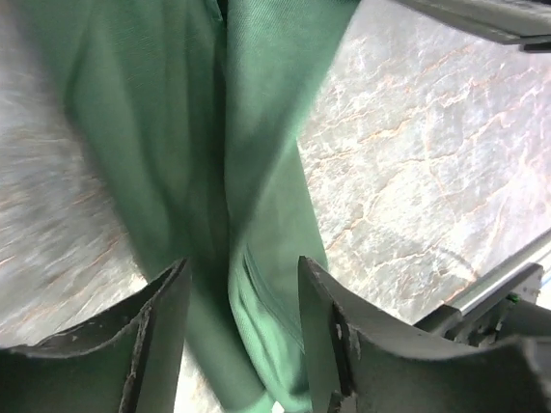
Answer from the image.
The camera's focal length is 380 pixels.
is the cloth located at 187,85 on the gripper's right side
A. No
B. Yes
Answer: A
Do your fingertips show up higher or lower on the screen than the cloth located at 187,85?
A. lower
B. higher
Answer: A
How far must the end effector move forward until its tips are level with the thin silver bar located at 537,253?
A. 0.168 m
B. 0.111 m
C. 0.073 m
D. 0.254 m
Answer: A
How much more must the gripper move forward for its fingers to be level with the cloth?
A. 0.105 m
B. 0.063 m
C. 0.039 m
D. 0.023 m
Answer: B
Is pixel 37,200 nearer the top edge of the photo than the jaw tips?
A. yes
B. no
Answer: A
